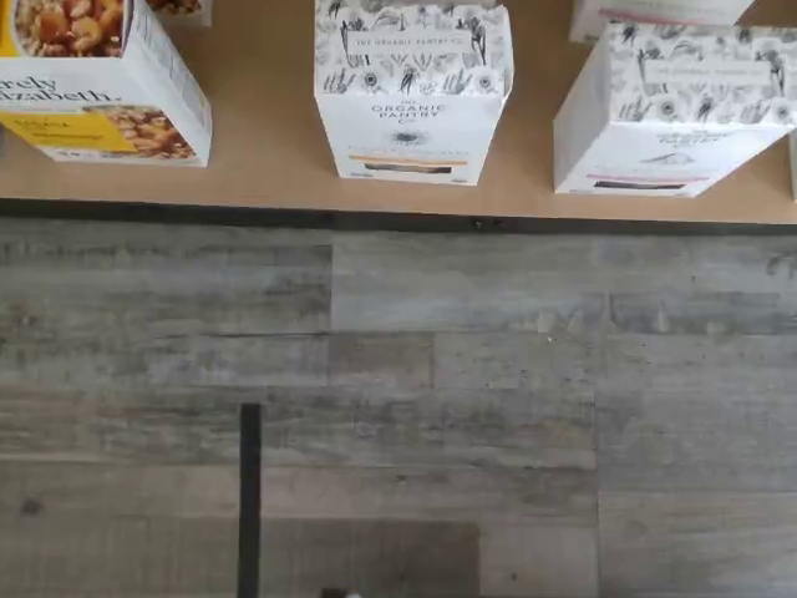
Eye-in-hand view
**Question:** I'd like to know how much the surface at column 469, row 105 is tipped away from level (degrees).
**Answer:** 87°

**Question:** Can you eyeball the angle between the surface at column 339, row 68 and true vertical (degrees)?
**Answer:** 83°

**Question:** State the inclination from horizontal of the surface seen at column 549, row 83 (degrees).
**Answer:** 0°

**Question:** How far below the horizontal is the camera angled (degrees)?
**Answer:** 82°

